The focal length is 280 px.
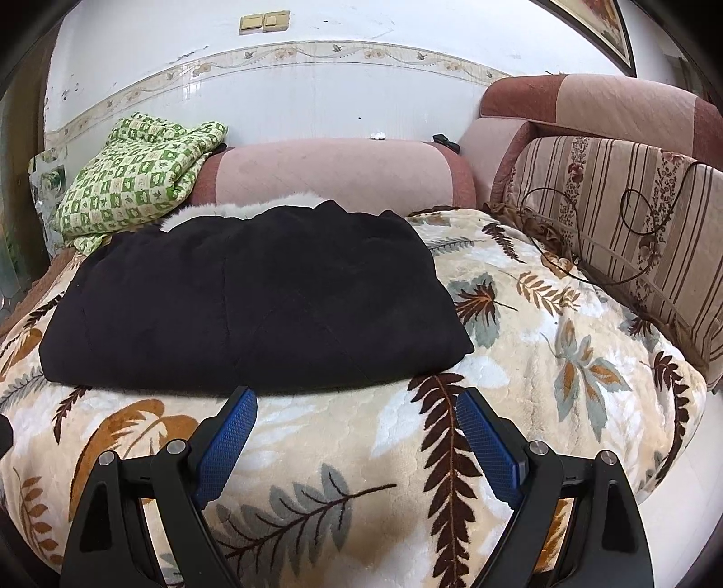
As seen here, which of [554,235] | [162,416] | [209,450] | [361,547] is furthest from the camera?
[554,235]

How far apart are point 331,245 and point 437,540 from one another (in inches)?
10.44

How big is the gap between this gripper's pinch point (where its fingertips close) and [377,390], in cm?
11.0

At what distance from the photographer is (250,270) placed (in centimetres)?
22.1

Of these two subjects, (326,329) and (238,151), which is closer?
(326,329)

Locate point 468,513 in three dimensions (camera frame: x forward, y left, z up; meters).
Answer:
(0.136, -0.073, -0.131)

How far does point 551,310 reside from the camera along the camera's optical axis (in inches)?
13.23

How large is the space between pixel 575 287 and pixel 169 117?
4.055 ft

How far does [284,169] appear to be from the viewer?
0.601m

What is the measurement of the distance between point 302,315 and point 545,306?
0.346 m

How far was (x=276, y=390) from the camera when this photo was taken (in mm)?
211

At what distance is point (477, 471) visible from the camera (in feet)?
0.524

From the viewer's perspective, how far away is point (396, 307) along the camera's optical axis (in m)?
0.228

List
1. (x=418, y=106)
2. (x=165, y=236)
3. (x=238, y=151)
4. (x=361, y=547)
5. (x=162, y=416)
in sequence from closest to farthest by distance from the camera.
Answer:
1. (x=361, y=547)
2. (x=162, y=416)
3. (x=165, y=236)
4. (x=238, y=151)
5. (x=418, y=106)

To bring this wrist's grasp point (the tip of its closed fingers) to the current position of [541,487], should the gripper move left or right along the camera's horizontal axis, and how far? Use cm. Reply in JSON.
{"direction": "right", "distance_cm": 4.8}

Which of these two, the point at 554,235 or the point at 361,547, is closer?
the point at 361,547

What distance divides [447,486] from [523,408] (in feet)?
0.333

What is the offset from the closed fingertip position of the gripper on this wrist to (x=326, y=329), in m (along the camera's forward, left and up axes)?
(0.077, 0.024, 0.023)

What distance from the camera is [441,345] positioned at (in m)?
0.230

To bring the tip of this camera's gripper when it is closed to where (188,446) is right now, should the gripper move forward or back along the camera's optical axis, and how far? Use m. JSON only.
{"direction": "back", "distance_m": 0.062}

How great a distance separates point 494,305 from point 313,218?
249 millimetres

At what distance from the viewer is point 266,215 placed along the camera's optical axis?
30.0cm

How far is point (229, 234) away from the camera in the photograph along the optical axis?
0.260m

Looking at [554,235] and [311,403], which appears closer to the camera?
[311,403]

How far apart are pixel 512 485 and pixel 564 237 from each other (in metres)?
0.658

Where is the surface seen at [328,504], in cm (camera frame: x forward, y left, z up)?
(14.5, 1.8, -12.2)

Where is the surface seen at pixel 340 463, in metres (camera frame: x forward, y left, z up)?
(0.172, 0.011, -0.104)
